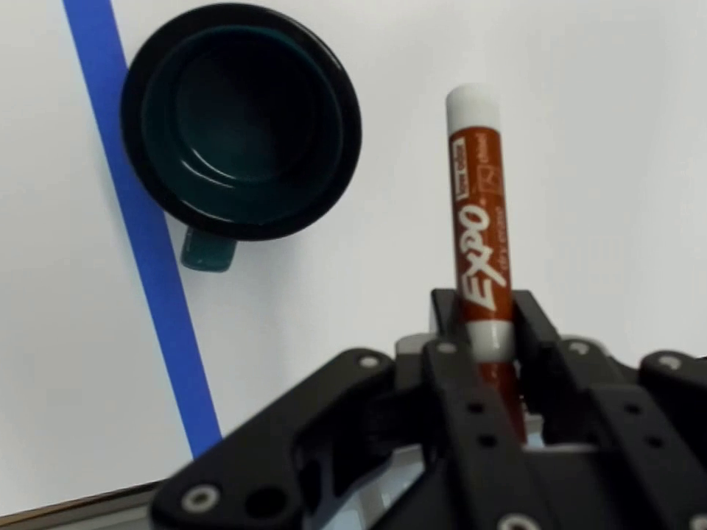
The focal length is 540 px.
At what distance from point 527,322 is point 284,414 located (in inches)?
2.87

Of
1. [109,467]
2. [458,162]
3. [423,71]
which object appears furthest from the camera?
[109,467]

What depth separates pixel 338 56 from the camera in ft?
1.063

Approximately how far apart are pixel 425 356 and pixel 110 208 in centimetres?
27.3

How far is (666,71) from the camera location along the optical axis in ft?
1.179

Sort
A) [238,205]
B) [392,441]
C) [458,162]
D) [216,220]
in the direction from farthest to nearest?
[238,205] → [216,220] → [458,162] → [392,441]

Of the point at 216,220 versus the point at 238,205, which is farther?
the point at 238,205

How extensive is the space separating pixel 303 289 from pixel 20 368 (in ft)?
0.617

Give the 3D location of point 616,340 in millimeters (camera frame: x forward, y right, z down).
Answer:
(433, 215, 62)

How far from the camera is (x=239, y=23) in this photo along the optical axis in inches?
9.04

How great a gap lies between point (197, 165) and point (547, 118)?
0.228m

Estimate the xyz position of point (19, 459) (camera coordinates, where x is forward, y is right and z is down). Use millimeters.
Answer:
(384, -229, 134)

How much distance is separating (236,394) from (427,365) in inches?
11.84

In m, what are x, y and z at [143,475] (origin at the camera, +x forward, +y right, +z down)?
(0.405, -0.154, 0.155)

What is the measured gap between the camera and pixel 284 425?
0.100 m

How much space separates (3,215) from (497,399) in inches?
12.96

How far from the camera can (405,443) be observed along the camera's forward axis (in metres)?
0.124

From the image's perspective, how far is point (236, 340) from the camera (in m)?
0.379

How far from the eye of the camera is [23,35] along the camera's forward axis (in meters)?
0.297

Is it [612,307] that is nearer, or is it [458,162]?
[458,162]

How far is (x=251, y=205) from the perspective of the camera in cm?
28.4

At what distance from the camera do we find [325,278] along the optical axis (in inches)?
14.71

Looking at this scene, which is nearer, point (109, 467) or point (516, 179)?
point (516, 179)
